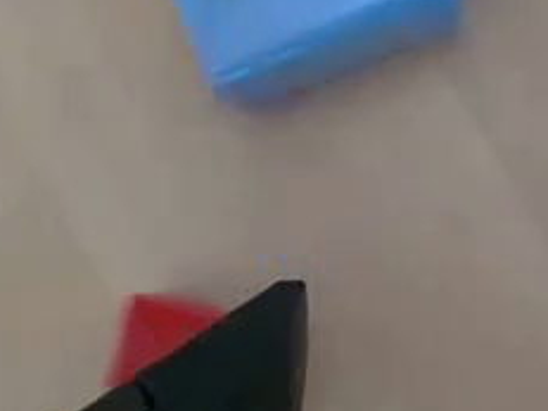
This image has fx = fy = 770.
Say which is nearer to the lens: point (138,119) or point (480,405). The closer one is point (480,405).
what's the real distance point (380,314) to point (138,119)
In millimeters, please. About 75 millimeters apart.
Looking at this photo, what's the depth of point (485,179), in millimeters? About 172 millimeters from the camera.
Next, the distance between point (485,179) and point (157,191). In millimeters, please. Best guess: 78 millimeters.
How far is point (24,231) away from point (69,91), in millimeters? The distance is about 36 millimeters.
